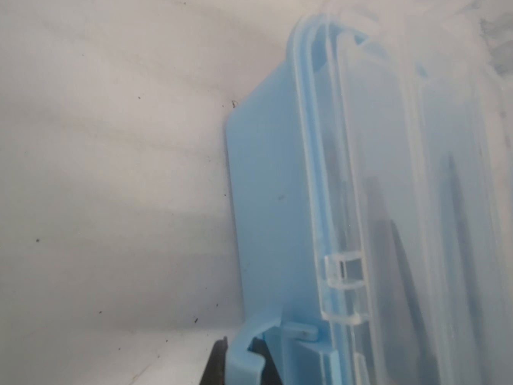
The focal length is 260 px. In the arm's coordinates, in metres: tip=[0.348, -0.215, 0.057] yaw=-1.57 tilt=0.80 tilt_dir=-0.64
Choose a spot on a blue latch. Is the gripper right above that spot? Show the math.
Blue latch: pixel (244, 375)
Spot straight below the gripper: (189, 326)
Error right in the image: about -0.011 m (as if seen from straight overhead; perspective puts the point's pixel right of the landing spot)
Error up in the image: about 0.004 m
Image right, in the arm's axes = (cos(yaw), sin(yaw)) = (cos(-1.57), sin(-1.57)) = (0.001, -1.000)
Image up, in the arm's axes = (-sin(yaw), cos(yaw)) = (1.000, 0.001)
Move = error right * image right + error up * image up = -0.011 * (0.001, -1.000) + 0.004 * (1.000, 0.001) = (0.004, 0.011) m
Goal = tip + move = (0.348, -0.215) + (0.004, 0.011) = (0.352, -0.204) m
Length of the move = sqrt(0.004^2 + 0.011^2) = 0.012 m
Lined up (within 0.02 m)? 0.012 < 0.02, so yes
